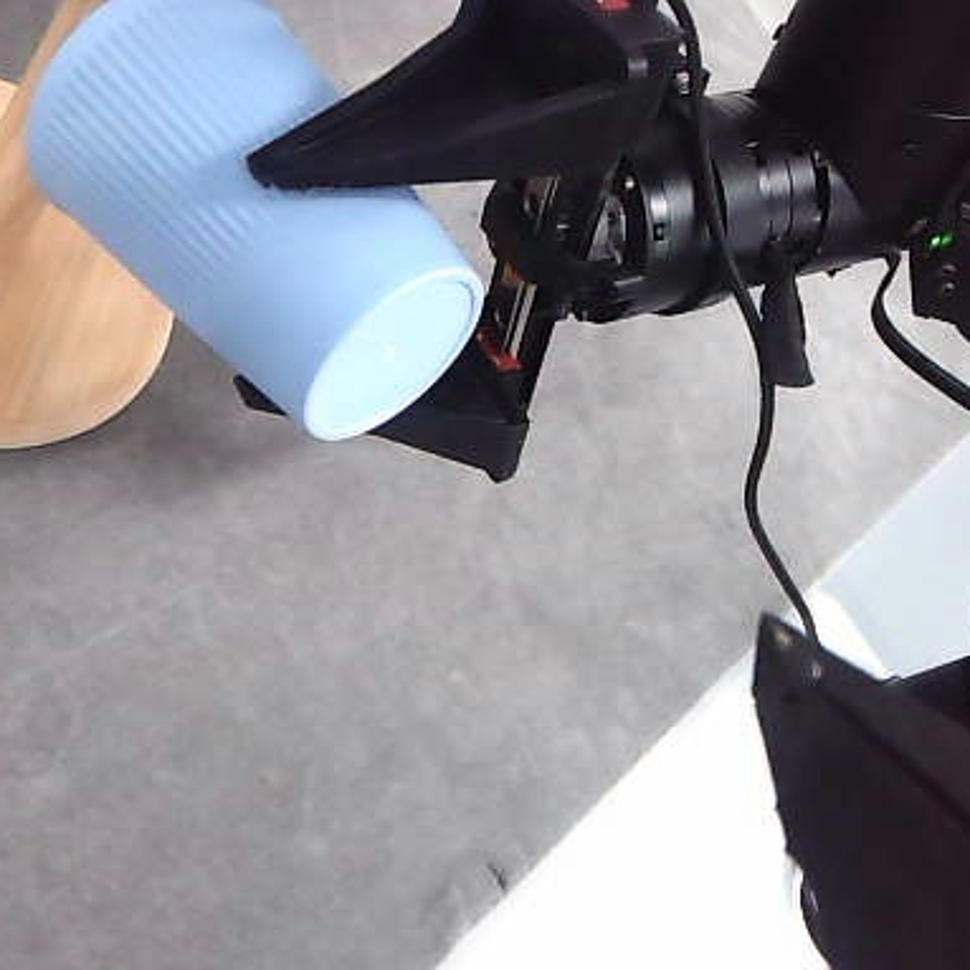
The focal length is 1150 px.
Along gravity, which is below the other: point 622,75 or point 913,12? point 622,75
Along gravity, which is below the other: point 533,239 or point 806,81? point 533,239
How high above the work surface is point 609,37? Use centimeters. 23.0
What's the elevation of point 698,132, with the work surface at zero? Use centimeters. 20.9
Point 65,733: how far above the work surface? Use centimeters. 0.0
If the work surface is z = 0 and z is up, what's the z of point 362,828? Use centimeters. 0.0
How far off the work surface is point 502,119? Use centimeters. 20.9
